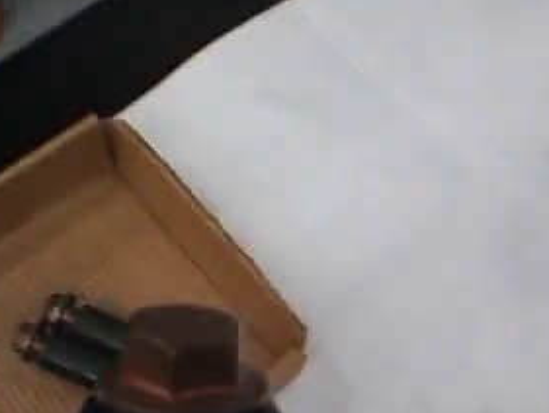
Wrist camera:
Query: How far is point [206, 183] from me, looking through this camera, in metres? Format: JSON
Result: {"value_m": 0.510}
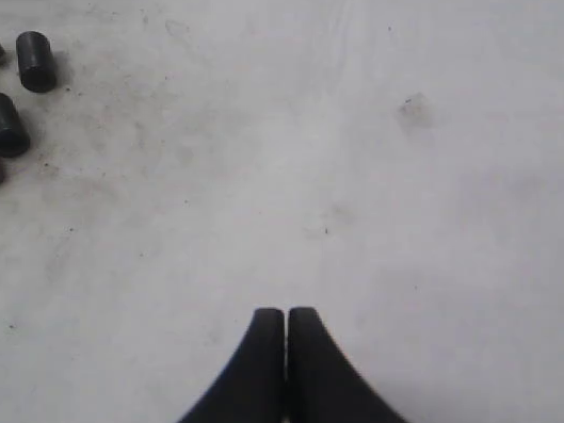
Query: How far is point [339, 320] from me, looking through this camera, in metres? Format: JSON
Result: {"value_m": 0.194}
